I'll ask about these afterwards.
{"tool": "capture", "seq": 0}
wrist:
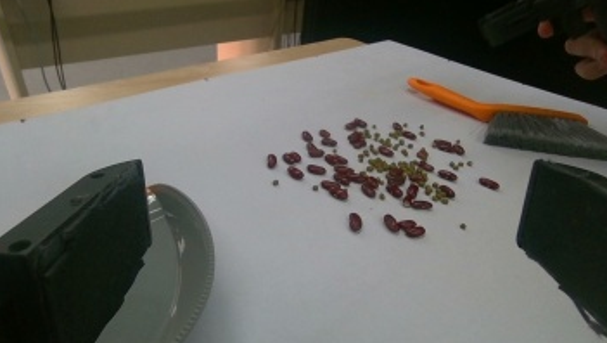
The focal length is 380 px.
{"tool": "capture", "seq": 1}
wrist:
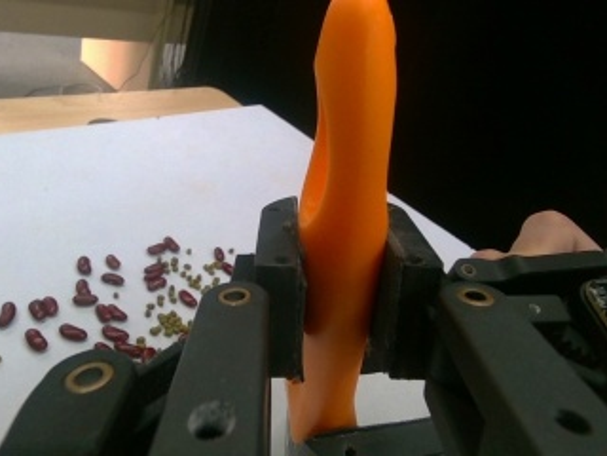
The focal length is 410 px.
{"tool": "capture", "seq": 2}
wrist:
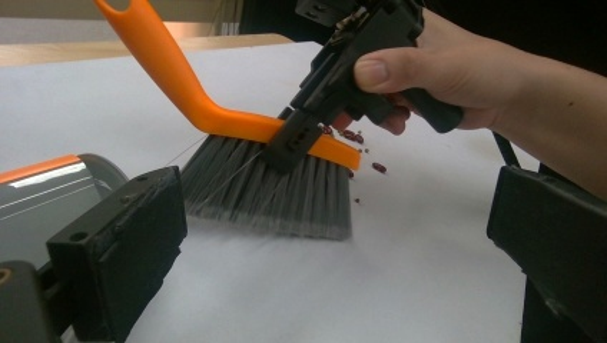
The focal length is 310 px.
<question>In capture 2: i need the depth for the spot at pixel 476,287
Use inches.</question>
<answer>Around 9.7 inches.</answer>
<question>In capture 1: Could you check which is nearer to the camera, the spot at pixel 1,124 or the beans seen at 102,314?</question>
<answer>The beans seen at 102,314 is the nearer one.</answer>
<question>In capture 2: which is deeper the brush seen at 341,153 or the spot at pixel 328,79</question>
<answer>The brush seen at 341,153, it's more distant.</answer>
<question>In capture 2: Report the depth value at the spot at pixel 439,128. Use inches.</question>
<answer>Depth: 9.0 inches.</answer>
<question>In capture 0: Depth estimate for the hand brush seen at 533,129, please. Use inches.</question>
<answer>It's about 15.8 inches away.</answer>
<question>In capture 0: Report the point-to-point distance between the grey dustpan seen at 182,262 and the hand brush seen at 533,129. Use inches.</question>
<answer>About 14.9 inches apart.</answer>
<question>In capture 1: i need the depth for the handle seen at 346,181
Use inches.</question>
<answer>3.1 inches.</answer>
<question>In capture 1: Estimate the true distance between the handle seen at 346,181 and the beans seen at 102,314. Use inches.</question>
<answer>That's roughly 9.3 inches.</answer>
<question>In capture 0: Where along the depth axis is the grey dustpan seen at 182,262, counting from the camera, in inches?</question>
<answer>It's about 8.6 inches away.</answer>
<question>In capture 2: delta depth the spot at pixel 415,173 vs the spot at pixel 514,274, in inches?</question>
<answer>3.7 inches, approximately.</answer>
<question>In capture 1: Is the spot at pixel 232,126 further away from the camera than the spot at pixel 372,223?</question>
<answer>Yes.</answer>
